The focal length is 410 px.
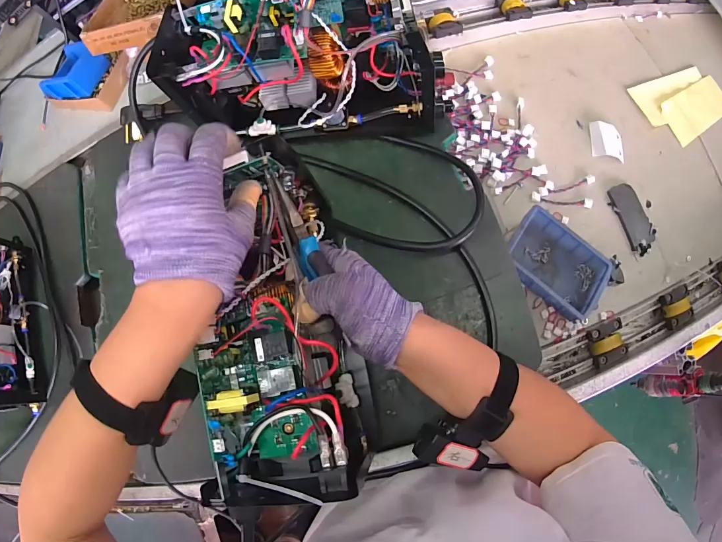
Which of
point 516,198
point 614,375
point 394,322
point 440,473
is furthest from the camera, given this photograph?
point 516,198

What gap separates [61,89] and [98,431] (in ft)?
2.25

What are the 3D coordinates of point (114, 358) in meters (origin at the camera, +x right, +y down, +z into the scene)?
(-0.160, 0.059, 0.228)

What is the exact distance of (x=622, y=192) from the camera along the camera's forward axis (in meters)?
0.56

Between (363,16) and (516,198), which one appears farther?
(516,198)

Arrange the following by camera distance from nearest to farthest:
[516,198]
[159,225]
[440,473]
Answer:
[159,225]
[440,473]
[516,198]

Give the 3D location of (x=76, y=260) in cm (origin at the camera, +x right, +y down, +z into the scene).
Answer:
(-47.5, -1.9, 56.3)

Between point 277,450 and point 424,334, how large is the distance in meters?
0.15

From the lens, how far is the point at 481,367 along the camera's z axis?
0.32 meters

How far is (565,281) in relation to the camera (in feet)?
1.76

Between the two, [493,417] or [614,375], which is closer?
[493,417]

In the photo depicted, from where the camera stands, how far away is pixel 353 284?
0.29m

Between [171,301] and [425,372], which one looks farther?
[425,372]

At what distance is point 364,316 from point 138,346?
0.515 feet

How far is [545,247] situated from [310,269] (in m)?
0.38

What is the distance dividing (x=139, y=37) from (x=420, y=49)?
0.47 metres

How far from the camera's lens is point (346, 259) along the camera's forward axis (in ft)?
1.09

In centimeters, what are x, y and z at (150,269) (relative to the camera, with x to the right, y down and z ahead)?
(-13.4, -0.1, 23.5)

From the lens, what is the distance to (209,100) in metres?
0.45

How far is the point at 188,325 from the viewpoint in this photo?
0.24m

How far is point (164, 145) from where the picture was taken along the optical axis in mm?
237

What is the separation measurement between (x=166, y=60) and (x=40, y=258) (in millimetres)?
463

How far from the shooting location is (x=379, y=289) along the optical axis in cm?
30.4
